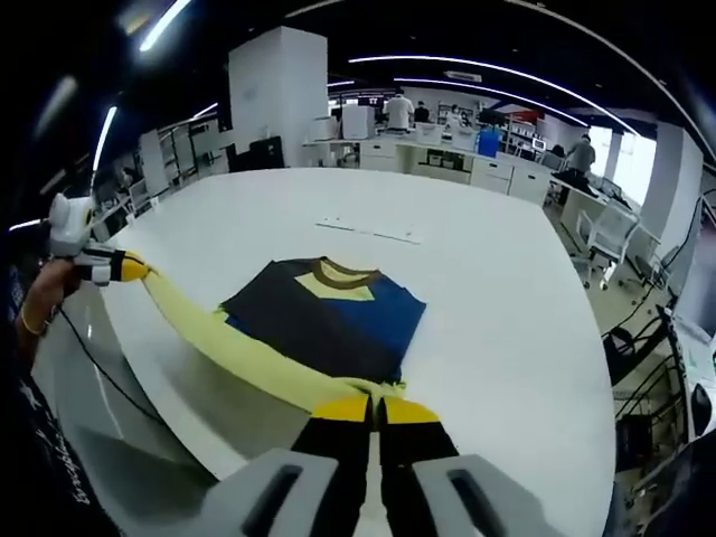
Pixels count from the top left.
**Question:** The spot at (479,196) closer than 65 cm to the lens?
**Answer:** no

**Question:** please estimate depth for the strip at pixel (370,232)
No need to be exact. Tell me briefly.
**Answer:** About 57 cm from the camera.

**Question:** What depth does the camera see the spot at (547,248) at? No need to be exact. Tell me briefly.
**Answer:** 54 cm, roughly.

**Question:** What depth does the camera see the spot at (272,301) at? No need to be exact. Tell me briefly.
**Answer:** It's 39 cm away.

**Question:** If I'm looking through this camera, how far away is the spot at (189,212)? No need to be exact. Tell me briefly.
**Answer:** Looks like 82 cm.

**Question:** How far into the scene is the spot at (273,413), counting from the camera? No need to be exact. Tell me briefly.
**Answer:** The camera is 24 cm from the spot at (273,413).

